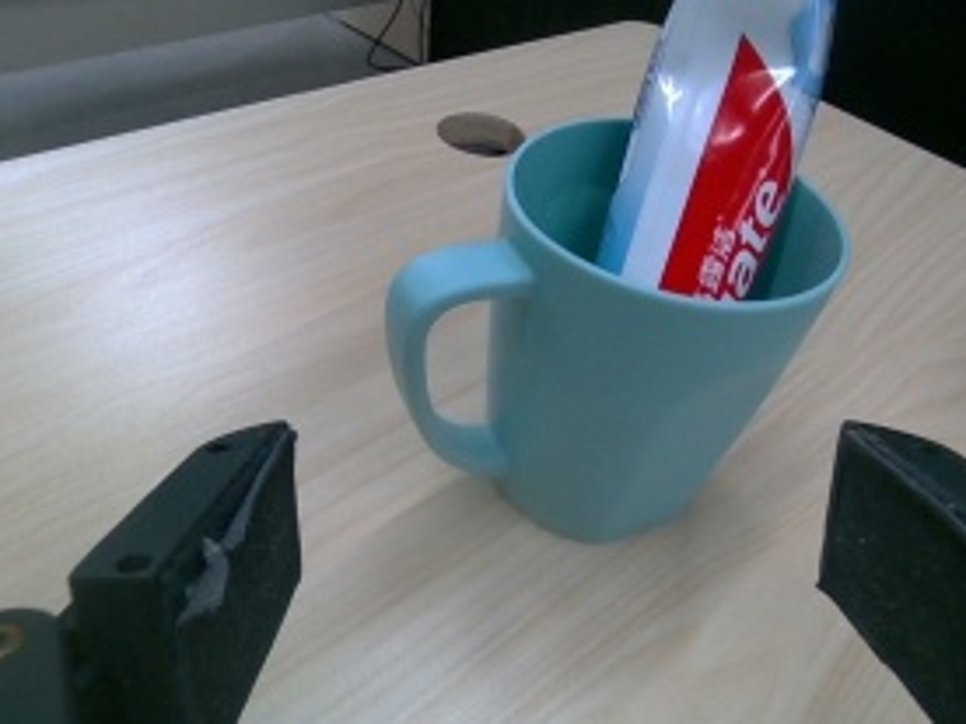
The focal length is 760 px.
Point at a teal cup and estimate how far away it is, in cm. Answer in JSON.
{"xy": [631, 372], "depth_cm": 17.6}
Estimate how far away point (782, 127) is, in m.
0.19
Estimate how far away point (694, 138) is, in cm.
19.4
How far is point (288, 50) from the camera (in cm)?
204.8
